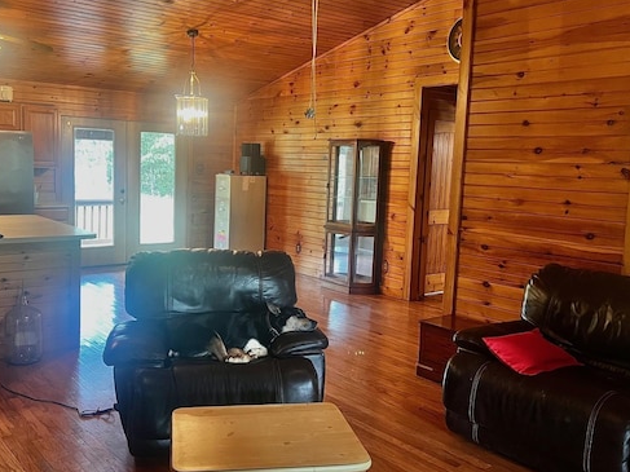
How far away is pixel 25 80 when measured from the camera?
6404mm

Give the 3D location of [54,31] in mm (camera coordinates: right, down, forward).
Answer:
(-2520, -1981, 5281)

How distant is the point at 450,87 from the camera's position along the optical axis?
5640 millimetres

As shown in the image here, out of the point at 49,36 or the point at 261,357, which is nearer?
the point at 261,357

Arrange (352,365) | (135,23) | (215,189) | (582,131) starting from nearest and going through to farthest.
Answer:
(582,131), (352,365), (135,23), (215,189)

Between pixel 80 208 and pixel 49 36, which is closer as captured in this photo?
pixel 49 36

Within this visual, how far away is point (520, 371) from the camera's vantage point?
2760mm

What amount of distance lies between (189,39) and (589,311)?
4689 millimetres

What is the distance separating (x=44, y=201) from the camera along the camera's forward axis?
6654mm

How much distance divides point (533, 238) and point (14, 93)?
5.84 metres

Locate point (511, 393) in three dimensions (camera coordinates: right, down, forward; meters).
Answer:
(0.92, 0.74, 2.74)

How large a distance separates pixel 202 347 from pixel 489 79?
101 inches

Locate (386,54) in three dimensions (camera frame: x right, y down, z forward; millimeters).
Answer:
(760, -1952, 6091)

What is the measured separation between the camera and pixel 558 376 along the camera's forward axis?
8.84ft

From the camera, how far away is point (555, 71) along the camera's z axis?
11.5 feet

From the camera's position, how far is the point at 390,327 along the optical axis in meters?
5.05

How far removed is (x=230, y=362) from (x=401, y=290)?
12.1 feet

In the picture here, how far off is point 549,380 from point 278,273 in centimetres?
149

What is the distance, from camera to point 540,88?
358 cm

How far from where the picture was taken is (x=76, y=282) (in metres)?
4.13

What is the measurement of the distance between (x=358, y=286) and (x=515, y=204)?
9.29 feet

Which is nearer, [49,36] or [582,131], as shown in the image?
[582,131]

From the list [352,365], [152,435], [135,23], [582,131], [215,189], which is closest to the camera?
[152,435]
